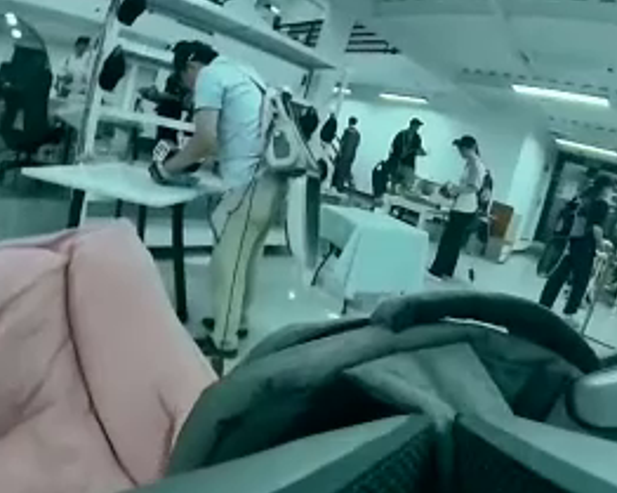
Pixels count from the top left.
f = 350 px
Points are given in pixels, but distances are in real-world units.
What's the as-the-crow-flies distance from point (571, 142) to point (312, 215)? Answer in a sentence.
The estimated distance from point (312, 215) to point (571, 142) is 4508 millimeters.
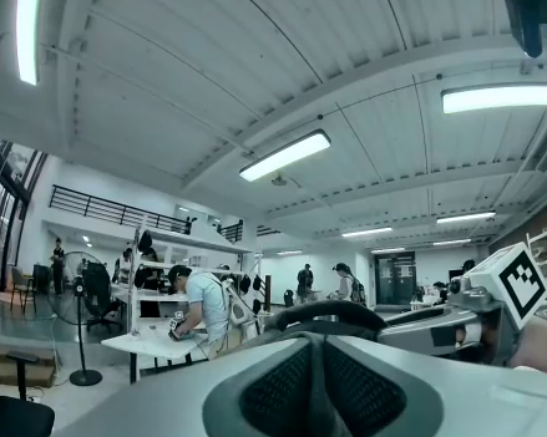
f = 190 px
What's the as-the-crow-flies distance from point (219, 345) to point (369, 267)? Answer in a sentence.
The estimated distance from point (369, 267) to point (219, 345) is 4295 millimeters.
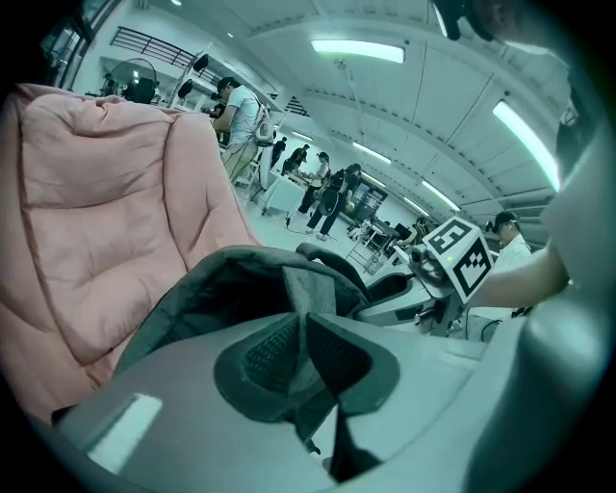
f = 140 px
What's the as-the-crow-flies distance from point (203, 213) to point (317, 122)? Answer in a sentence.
The estimated distance from point (317, 122) to point (203, 213) is 5316 millimeters.
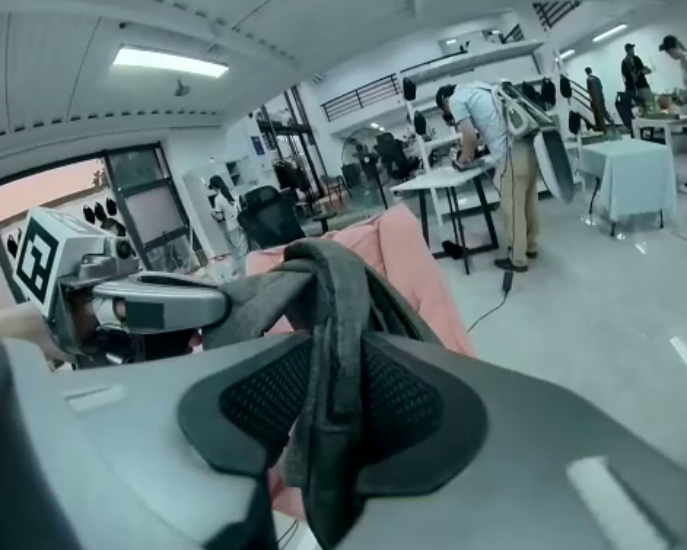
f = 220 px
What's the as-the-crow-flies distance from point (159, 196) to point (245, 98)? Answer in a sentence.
The estimated distance from point (245, 98) to point (159, 196) is 2231 millimeters.
